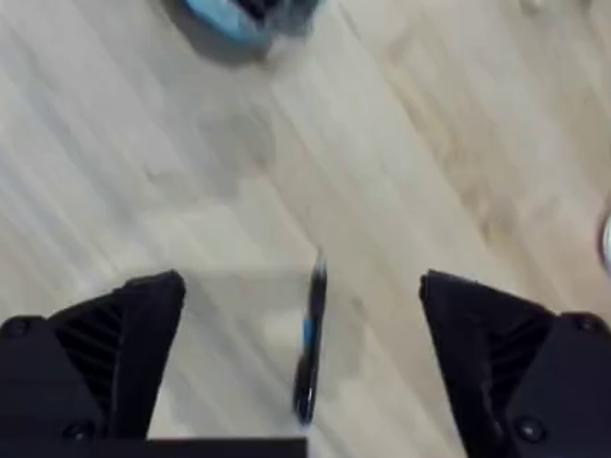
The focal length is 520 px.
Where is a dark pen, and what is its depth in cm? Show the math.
Pixel: (307, 370)
Edge pixels: (302, 422), (318, 255)
Span in pixels = sqrt((318 - 302)^2 + (422 - 255)^2) = 168 px
Physical span ≈ 13.8 cm
Depth = focal length * physical span / span in pixels = 520 * 13.8 / 168 = 42.7 cm
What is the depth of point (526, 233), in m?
0.486
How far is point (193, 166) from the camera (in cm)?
41.0
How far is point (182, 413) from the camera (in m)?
0.412
